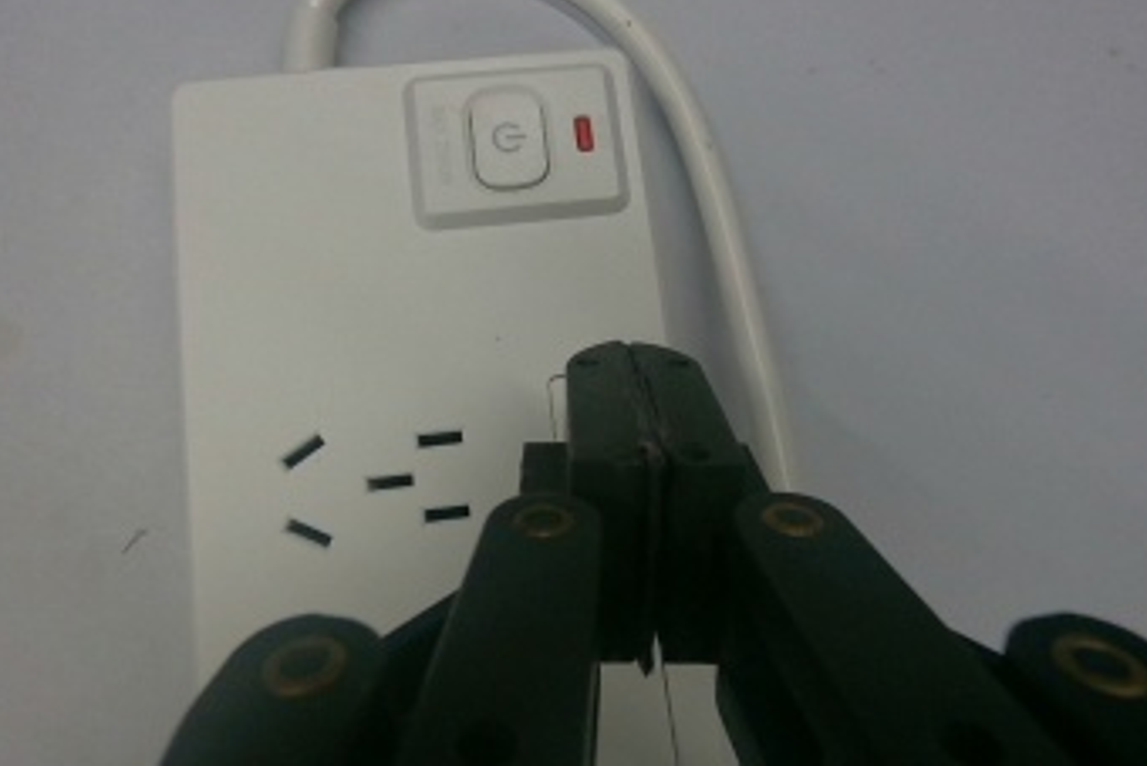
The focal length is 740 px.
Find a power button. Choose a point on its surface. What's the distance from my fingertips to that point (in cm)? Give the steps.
Where the fingertips would meet: pixel (620, 402), depth: about 11.2 cm
Power button: pixel (507, 109), depth: about 13.2 cm
Forward = object depth - fingertip depth = 13.2 - 11.2 = 2.0 cm
Right of the fingertips: about -1.9 cm
Down from the fingertips: about -5.2 cm
Distance = sqrt(forward^2 + right^2 + down^2) = sqrt(2.0^2 + (-1.9)^2 + (-5.2)^2) = 5.9 cm
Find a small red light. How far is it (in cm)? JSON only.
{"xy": [581, 119], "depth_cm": 13.2}
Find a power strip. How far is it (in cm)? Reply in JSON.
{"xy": [416, 241], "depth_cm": 13.0}
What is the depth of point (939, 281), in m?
0.161
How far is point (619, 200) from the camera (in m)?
0.132
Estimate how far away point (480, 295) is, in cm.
12.9
